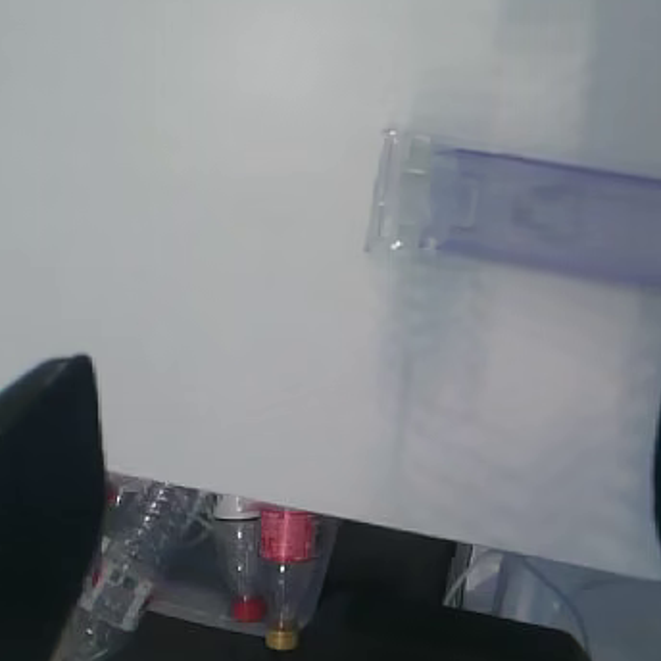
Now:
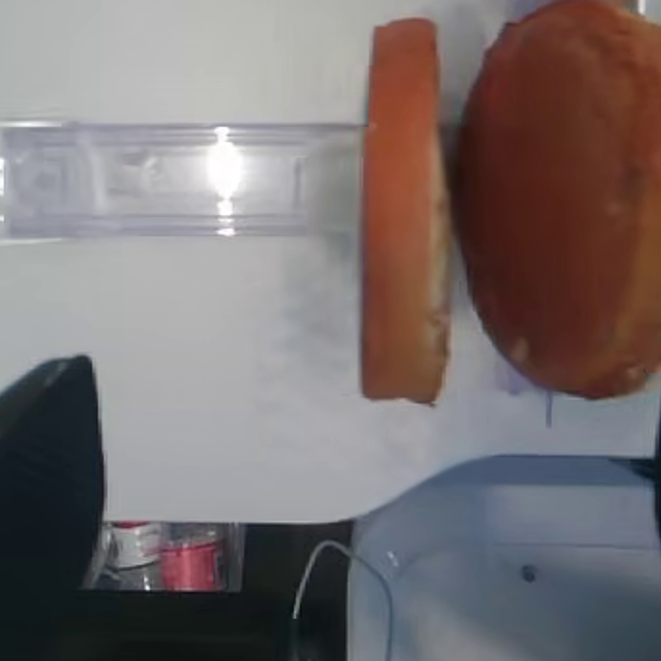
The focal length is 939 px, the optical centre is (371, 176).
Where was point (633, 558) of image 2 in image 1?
out of view
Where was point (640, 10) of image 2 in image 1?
out of view
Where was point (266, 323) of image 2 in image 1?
[648, 377]
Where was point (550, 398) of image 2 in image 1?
out of view
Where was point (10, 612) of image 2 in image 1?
on the gripper
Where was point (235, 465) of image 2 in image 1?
[585, 508]
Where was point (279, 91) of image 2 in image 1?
out of view
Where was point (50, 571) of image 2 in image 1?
on the gripper
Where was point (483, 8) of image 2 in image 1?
out of view
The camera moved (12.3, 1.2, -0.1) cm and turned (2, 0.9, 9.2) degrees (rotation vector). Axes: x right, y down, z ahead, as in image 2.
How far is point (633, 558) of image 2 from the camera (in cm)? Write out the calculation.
Match in image 1: out of view, so can't triangulate
Depth ~ 53.5 cm
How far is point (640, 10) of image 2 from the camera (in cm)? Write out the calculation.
Match in image 1: out of view, so can't triangulate
Depth ~ 27.3 cm
